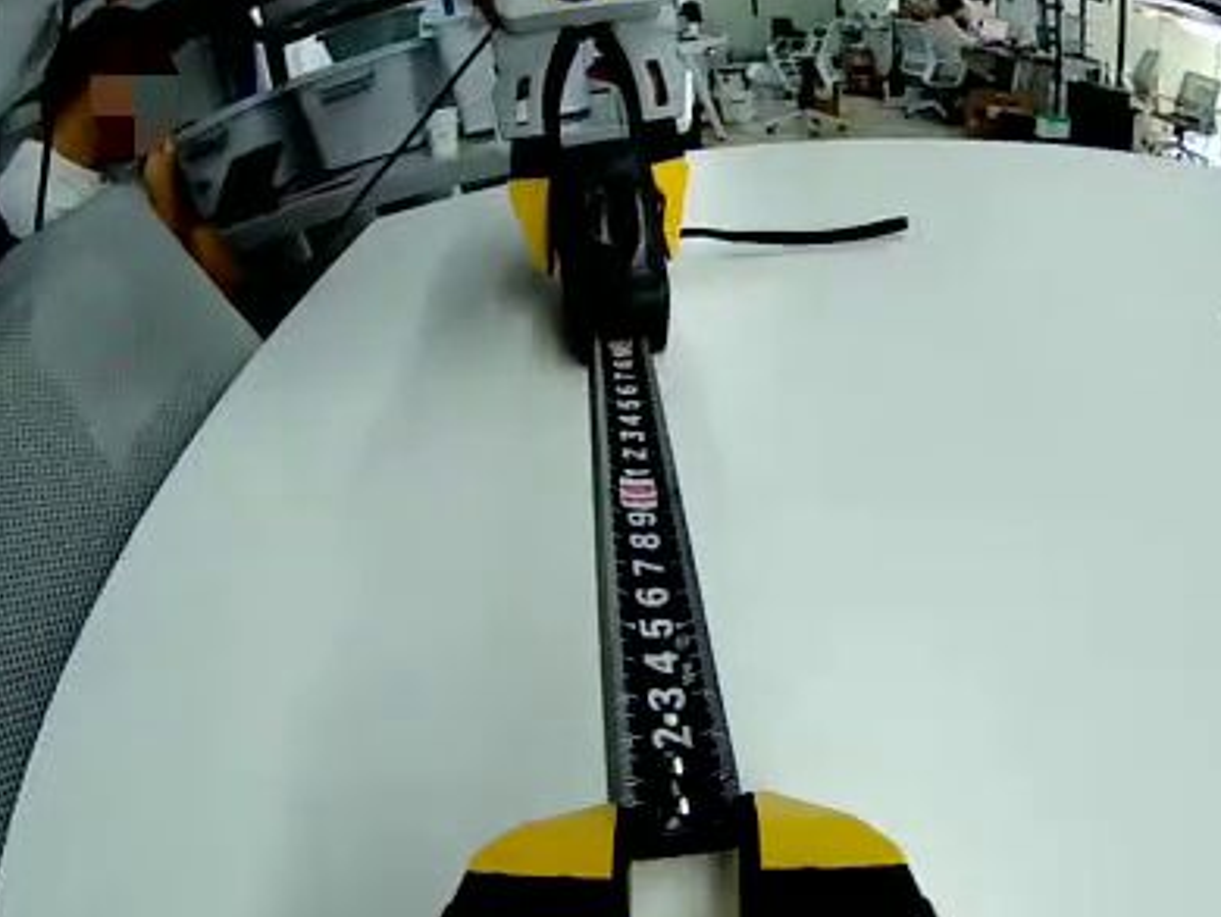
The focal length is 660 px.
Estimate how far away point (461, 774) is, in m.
0.14
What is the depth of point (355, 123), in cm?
106.2
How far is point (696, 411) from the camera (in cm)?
24.1
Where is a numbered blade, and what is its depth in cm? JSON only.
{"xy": [665, 705], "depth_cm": 13.7}
